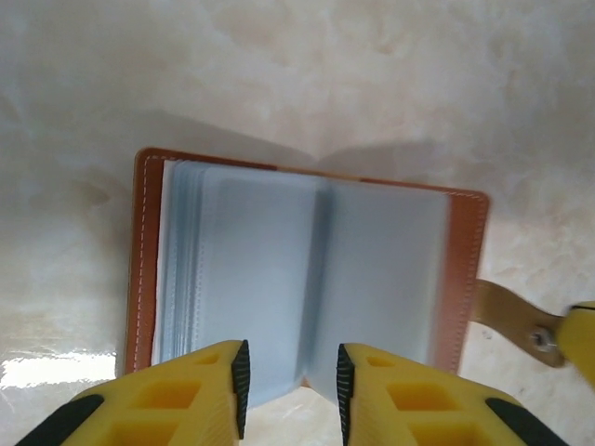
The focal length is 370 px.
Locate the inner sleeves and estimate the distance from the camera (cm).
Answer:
[271,269], 14.1 cm

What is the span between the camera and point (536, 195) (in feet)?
0.831

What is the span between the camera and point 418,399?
0.073 metres

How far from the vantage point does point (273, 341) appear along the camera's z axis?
0.486 feet

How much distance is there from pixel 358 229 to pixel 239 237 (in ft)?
0.153

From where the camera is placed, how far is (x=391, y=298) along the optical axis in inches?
5.29

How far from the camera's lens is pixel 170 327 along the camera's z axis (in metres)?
0.125

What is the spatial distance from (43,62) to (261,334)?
12.0cm

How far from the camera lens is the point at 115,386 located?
6.8cm

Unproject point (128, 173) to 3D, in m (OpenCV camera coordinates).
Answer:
(-0.059, -0.019, 0.133)

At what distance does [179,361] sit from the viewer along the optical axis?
7.8 cm

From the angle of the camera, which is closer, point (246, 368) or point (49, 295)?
point (246, 368)

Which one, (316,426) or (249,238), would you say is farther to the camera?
(316,426)

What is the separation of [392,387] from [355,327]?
7.5 cm

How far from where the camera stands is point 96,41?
12.2cm

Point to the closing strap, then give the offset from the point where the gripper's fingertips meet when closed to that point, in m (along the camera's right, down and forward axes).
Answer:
[502,311], offset (0.094, 0.004, 0.068)

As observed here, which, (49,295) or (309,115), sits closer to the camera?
(49,295)

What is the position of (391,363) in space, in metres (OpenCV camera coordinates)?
(0.021, 0.029, 0.077)

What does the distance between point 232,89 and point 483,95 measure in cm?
15.4
